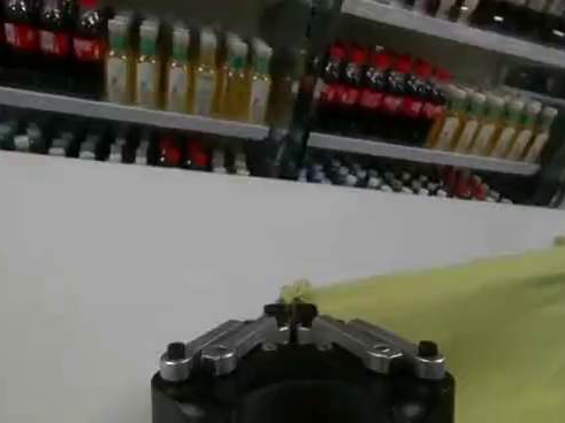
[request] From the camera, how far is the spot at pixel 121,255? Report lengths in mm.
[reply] About 343 millimeters.
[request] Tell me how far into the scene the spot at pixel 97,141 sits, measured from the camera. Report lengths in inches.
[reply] About 42.0 inches.
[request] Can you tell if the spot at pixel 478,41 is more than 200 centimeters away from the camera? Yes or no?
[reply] No.
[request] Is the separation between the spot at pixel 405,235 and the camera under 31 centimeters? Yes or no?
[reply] No.
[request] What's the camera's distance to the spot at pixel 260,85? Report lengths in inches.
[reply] About 40.0 inches.
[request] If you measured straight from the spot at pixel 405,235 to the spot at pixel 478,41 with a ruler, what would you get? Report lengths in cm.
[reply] About 88.5 centimeters.
